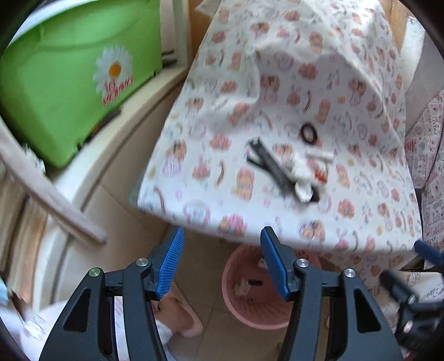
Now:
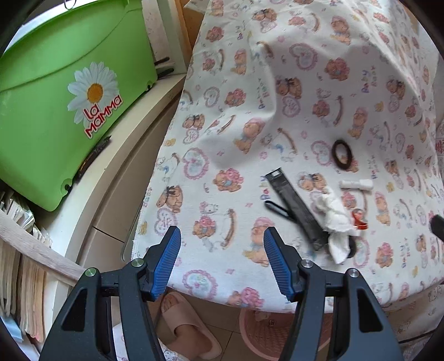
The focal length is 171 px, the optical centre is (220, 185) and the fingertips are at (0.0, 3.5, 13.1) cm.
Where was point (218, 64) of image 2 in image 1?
[218, 60]
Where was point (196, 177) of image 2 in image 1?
[196, 138]
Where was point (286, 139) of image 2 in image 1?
[265, 119]
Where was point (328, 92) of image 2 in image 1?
[300, 87]
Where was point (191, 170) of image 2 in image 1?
[193, 133]
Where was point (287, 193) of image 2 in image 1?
[264, 155]
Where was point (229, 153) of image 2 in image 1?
[222, 125]
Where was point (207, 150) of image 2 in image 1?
[206, 121]
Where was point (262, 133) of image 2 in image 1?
[247, 113]
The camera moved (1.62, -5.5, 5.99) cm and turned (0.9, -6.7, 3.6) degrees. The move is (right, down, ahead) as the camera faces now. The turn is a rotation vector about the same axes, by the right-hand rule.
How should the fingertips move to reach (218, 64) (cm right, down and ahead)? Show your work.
In image 1: (218, 60)
Lens distortion: too large to triangulate
Depth ~ 21.6 cm
Right of the camera ~ -0.4 cm
Down from the camera ~ -18.8 cm
From the fingertips = (right, down, depth) - fingertips = (-0.4, -18.8, 21.6) - (0.0, 3.5, 13.1) = (-0.4, -22.3, 8.5) cm
Between the fingers? no
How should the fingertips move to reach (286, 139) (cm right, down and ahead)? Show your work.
In image 1: (265, 119)
Lens distortion: too large to triangulate
Depth ~ 20.0 cm
Right of the camera ~ 8.3 cm
Down from the camera ~ -5.8 cm
From the fingertips = (right, down, depth) - fingertips = (8.3, -5.8, 20.0) - (0.0, 3.5, 13.1) = (8.3, -9.3, 6.9) cm
Between the fingers? no
